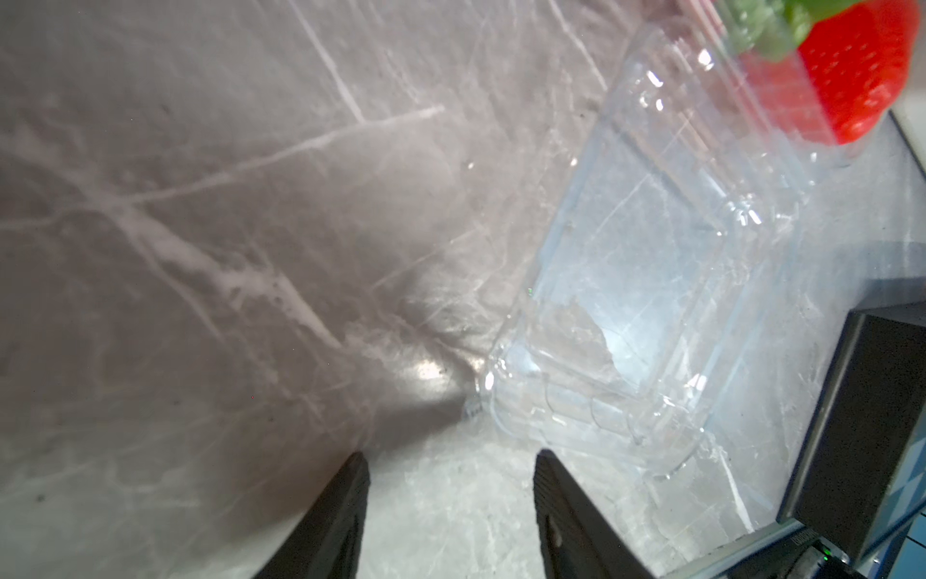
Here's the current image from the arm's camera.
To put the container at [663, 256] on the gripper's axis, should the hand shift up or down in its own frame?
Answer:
Up.
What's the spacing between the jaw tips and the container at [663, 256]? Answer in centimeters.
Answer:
10.8 cm.
